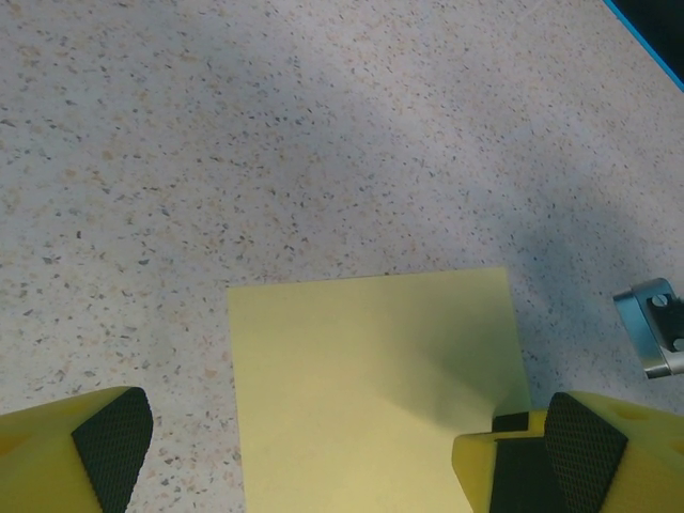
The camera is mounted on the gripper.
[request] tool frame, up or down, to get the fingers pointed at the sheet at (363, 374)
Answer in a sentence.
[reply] In the tool frame, the vertical direction toward the sheet at (363, 374) is down.
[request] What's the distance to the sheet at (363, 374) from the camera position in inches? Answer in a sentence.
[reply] As far as I can tell, the sheet at (363, 374) is 8.9 in from the camera.
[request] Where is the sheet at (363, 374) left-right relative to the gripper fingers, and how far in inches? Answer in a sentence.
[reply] Measured left/right from the fingertips, the sheet at (363, 374) sits 0.3 in right.
